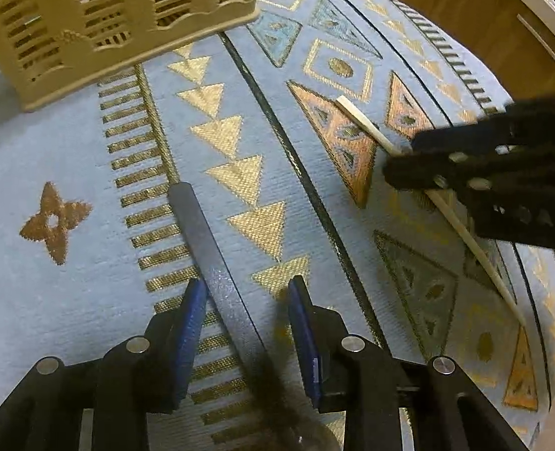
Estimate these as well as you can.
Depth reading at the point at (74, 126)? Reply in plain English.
The range from the camera to the point at (74, 126) is 0.138 meters.
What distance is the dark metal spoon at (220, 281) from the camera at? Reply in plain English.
The camera sees the dark metal spoon at (220, 281) at a depth of 0.130 meters.
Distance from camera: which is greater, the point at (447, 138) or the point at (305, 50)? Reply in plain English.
In this photo, of the point at (447, 138) and the point at (305, 50), the more distant one is the point at (305, 50).
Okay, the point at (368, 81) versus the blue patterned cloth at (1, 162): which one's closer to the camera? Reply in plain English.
Of the point at (368, 81) and the blue patterned cloth at (1, 162), the lower depth value goes to the blue patterned cloth at (1, 162).
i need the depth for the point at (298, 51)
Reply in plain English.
The camera sees the point at (298, 51) at a depth of 0.183 meters.
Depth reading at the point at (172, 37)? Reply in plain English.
The distance from the camera to the point at (172, 37) is 0.160 meters.
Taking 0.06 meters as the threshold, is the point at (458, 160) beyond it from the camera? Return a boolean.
True
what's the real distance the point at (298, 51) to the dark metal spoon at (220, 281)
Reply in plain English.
The point at (298, 51) and the dark metal spoon at (220, 281) sit about 0.157 meters from each other.
